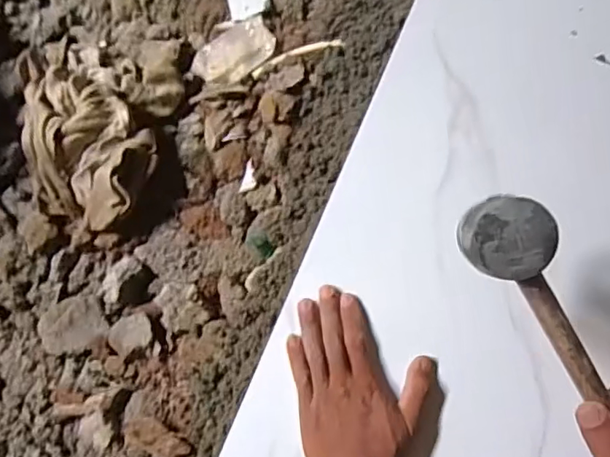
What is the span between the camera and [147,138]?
2.033 ft

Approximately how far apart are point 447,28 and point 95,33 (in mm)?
413

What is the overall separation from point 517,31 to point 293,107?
24.8 centimetres

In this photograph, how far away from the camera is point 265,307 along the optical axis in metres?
0.577

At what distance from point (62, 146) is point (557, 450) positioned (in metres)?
0.595

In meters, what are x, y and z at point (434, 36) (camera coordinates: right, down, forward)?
(0.134, -0.193, 0.559)

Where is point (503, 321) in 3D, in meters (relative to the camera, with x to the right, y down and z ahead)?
(0.193, 0.090, 0.502)

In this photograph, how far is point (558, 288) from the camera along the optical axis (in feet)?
1.619

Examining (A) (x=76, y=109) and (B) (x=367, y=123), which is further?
(A) (x=76, y=109)

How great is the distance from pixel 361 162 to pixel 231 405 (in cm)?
27.9

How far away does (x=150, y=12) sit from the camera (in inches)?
26.73

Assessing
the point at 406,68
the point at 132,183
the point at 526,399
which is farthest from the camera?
the point at 132,183

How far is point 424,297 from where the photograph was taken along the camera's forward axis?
521 millimetres

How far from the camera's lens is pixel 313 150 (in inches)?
24.16

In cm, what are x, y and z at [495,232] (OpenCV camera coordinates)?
(11.9, 0.3, 32.7)

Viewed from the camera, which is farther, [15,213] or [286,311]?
[15,213]

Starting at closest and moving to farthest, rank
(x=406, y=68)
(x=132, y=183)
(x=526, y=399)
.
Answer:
1. (x=526, y=399)
2. (x=406, y=68)
3. (x=132, y=183)

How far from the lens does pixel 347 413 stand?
0.482 m

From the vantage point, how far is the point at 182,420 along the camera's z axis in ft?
1.940

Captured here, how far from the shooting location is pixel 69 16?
0.694 metres

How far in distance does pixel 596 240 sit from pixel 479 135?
15.2cm

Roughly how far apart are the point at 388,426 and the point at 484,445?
102 millimetres

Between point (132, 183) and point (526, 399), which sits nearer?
point (526, 399)
